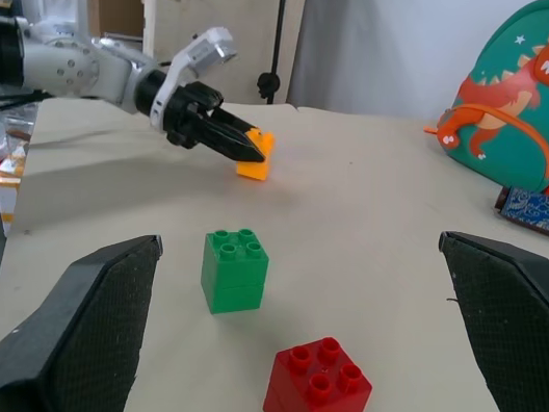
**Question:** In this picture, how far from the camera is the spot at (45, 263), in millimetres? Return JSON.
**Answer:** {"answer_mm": 267}

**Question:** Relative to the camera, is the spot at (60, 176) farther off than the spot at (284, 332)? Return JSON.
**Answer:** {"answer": true}

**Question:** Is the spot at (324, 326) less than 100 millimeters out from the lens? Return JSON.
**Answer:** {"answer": false}

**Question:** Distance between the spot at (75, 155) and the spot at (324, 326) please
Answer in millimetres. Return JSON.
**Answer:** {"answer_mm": 311}

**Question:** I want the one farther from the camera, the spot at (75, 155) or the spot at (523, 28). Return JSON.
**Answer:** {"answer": "spot at (523, 28)"}

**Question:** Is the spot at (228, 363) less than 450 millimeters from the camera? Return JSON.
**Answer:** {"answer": true}

